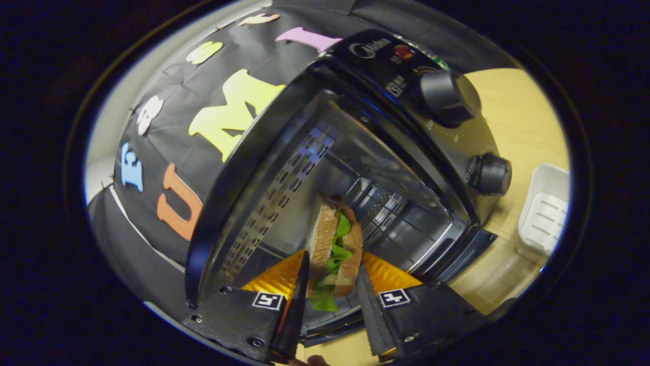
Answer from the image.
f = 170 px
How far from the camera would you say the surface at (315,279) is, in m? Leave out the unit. 0.108
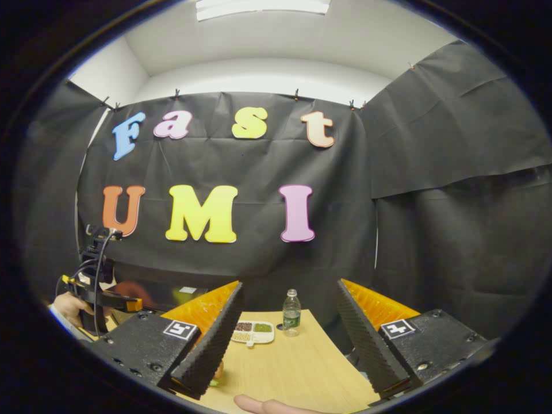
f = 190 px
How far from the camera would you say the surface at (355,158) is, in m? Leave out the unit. 1.001
